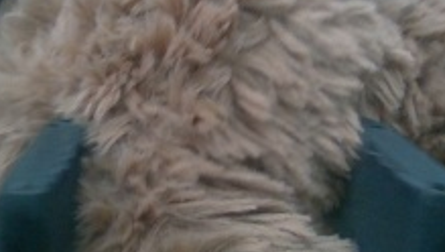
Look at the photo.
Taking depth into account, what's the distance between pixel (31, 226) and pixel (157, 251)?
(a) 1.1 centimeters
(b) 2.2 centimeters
b
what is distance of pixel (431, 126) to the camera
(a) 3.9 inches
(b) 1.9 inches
a
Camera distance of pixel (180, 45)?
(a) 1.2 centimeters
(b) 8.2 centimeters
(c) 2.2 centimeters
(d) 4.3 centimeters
b
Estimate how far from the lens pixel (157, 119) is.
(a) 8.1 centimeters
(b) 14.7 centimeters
a
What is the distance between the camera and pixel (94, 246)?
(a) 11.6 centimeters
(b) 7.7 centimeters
b
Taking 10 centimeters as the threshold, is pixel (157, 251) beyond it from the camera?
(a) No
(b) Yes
a
